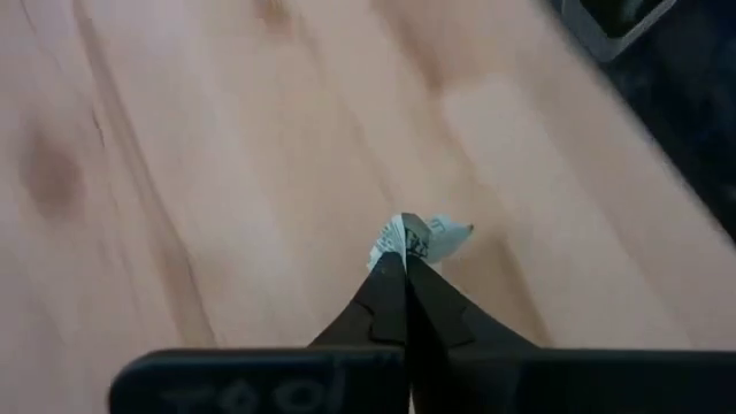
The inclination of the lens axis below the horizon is 66 degrees.
